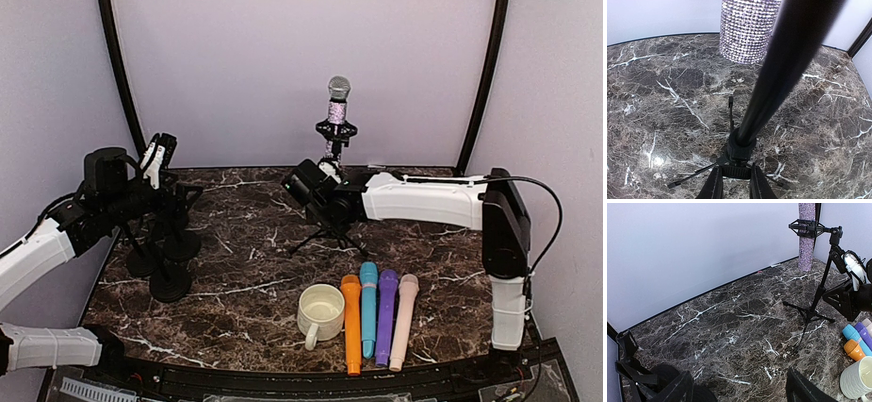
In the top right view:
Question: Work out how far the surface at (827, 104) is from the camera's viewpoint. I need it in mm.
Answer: 301 millimetres or so.

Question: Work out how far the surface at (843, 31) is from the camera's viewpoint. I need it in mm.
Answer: 383 millimetres or so.

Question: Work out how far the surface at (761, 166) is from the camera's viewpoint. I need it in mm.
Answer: 228 millimetres or so.

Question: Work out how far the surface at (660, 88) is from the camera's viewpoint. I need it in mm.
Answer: 284 millimetres or so.

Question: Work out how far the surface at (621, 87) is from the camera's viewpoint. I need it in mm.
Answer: 276 millimetres or so.

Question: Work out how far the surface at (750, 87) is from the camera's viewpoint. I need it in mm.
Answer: 303 millimetres or so.

